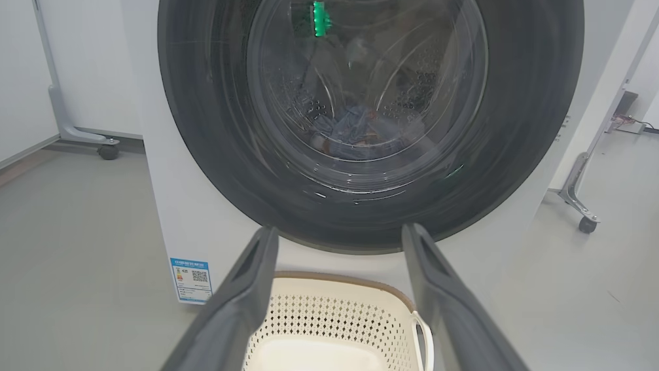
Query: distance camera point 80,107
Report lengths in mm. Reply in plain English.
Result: The distance between the camera and point 80,107 comes out to 1024 mm.
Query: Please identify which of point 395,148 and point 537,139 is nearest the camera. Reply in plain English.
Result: In the depth comparison of point 395,148 and point 537,139, the closer one is point 537,139.
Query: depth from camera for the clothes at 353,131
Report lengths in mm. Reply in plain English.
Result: Relative to the camera, the clothes at 353,131 sit at a depth of 438 mm.
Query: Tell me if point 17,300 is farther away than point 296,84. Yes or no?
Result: Yes.
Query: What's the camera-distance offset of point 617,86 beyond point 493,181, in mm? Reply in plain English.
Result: Taking point 493,181 as the reference, point 617,86 is farther away by 498 mm.
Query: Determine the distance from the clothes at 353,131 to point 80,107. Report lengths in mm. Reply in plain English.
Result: Straight-line distance, the clothes at 353,131 to point 80,107: 1051 mm.
